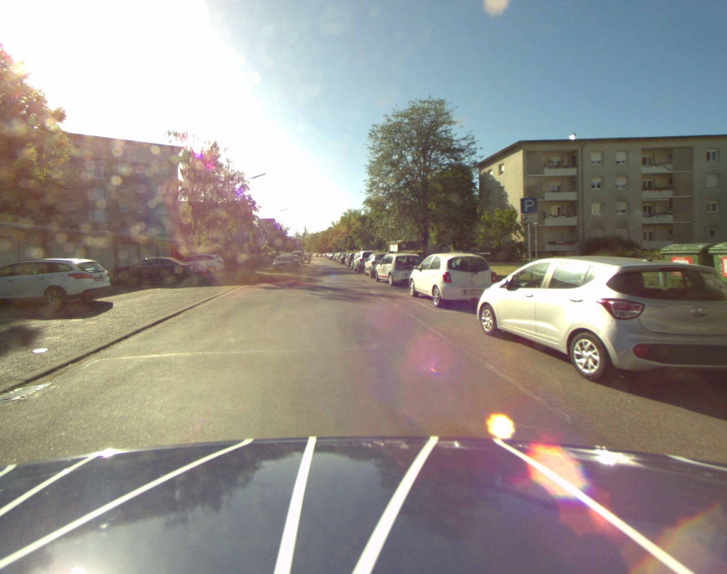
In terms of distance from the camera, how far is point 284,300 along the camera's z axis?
40.7ft

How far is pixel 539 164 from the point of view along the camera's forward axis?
41686mm

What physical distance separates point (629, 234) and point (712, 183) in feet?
34.5

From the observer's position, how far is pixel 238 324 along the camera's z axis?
858cm

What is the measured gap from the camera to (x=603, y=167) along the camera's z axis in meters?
42.2

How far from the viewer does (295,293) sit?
1469cm

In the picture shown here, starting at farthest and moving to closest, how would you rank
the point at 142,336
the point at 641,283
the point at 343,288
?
1. the point at 343,288
2. the point at 142,336
3. the point at 641,283

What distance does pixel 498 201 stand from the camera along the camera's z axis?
4730 centimetres

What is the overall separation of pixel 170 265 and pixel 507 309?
17.2 m

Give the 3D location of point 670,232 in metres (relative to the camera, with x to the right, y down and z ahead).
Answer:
(33.82, -6.46, 45.61)

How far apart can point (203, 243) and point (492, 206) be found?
1587 inches

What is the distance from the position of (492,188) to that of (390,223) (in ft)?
47.6

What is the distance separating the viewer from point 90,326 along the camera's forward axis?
8225 mm

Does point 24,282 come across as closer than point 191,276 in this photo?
Yes

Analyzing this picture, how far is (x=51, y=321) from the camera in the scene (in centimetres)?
846

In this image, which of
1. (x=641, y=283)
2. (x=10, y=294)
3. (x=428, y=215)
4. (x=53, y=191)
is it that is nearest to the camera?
(x=641, y=283)

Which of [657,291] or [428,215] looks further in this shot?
[428,215]

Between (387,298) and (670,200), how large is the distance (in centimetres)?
4725

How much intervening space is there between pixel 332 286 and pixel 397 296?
14.0 ft

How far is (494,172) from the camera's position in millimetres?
47559

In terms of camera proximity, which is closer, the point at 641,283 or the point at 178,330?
the point at 641,283

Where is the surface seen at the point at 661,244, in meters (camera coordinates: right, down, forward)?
(31.87, -4.90, 44.23)

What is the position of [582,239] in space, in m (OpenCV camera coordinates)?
(23.17, -5.43, 42.76)
